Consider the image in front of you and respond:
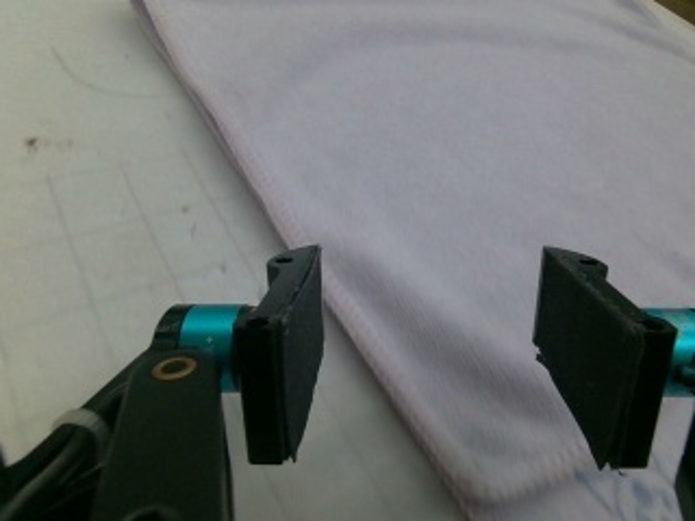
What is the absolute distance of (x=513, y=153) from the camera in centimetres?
19.5

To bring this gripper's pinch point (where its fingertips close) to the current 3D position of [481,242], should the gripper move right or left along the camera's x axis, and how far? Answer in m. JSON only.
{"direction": "right", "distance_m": 0.029}

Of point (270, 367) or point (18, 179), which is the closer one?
point (270, 367)

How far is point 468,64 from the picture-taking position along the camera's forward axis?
0.23 metres

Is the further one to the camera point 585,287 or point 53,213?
point 53,213

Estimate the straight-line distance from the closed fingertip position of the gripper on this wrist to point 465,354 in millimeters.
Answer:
35

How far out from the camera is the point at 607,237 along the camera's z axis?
0.580ft

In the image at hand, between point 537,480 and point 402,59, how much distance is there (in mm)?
186

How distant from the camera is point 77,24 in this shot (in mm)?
199

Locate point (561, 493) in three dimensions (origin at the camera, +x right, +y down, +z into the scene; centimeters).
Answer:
(5.4, 5.9, 11.4)

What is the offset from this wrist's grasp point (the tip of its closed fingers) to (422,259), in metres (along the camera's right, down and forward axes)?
(0.006, -0.008, 0.043)

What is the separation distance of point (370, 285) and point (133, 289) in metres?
0.07

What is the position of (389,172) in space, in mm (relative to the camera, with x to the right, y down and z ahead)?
(17, -34, 180)

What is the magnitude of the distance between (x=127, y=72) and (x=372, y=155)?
0.10 metres

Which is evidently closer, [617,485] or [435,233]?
[617,485]

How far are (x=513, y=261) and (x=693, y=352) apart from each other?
0.09 m

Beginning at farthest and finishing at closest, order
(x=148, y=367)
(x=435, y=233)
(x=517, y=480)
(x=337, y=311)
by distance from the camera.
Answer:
(x=435, y=233) → (x=337, y=311) → (x=517, y=480) → (x=148, y=367)

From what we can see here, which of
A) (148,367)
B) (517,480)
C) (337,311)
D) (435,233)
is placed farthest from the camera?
(435,233)

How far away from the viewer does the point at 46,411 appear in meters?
0.11

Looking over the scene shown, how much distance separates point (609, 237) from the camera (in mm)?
177

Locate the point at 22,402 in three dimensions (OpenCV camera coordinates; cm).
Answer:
(-7.0, 3.1, 10.7)

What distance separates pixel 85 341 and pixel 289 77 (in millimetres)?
138

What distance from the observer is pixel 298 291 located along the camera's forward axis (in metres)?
0.08

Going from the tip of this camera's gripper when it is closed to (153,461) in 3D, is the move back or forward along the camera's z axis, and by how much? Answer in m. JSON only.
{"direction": "back", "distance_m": 0.058}

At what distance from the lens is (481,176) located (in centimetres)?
18.3

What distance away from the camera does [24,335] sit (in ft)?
0.38

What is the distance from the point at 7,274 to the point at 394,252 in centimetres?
10.5
